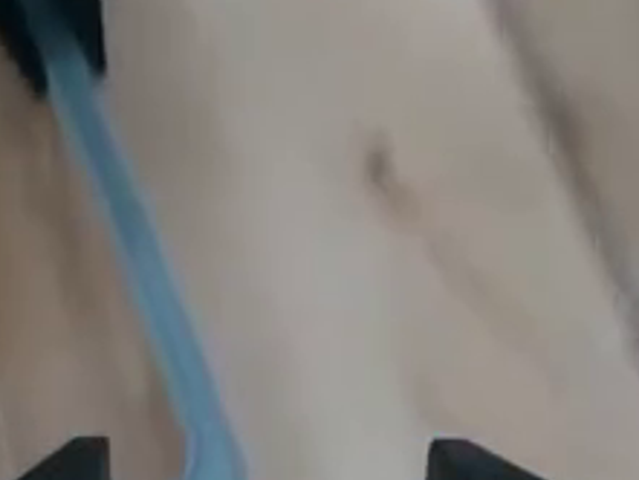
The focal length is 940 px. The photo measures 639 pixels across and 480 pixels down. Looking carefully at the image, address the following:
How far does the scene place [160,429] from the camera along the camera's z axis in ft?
0.744

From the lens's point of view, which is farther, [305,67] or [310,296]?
[305,67]

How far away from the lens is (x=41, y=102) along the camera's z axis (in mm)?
255

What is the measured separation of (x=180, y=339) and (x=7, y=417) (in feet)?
0.156

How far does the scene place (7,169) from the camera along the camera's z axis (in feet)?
0.804

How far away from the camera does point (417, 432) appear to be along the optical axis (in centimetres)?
24.1

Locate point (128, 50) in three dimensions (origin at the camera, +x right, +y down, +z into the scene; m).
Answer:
(-0.055, -0.054, 0.267)

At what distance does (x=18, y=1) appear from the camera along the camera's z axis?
21.5 centimetres

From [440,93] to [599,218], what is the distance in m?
0.056

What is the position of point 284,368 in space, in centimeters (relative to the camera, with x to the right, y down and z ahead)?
(-1.0, 3.3, 24.0)

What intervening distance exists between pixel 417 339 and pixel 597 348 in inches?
1.92

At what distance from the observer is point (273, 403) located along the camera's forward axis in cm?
23.5

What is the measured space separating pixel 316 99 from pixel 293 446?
0.100 metres

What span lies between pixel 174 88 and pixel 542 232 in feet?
0.359

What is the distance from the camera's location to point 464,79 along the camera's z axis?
28.6 centimetres

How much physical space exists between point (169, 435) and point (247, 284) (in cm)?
4.5

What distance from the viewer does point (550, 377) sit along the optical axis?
0.833 ft

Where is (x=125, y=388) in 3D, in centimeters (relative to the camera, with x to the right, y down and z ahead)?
(-4.9, 3.7, 22.9)

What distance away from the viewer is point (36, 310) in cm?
23.1
